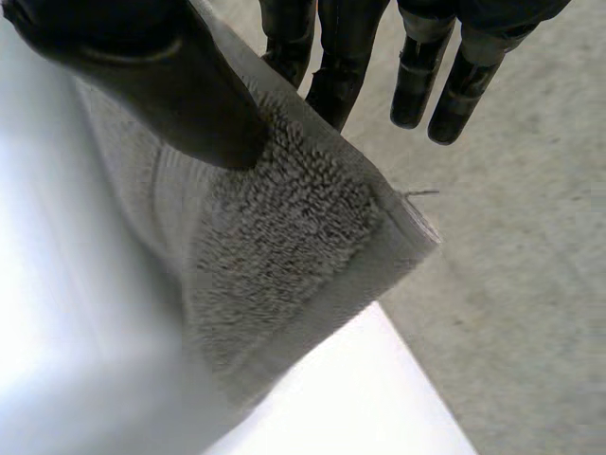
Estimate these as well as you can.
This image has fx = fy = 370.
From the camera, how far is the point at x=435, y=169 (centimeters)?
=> approximately 68.2 centimeters
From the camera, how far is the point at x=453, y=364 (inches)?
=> approximately 26.1 inches
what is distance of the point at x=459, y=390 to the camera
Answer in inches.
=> approximately 25.9 inches
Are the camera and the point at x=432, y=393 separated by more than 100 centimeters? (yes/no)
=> no
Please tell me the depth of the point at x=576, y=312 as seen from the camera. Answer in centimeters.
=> approximately 57.0 centimeters
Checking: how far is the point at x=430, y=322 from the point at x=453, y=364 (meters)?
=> approximately 0.080 meters
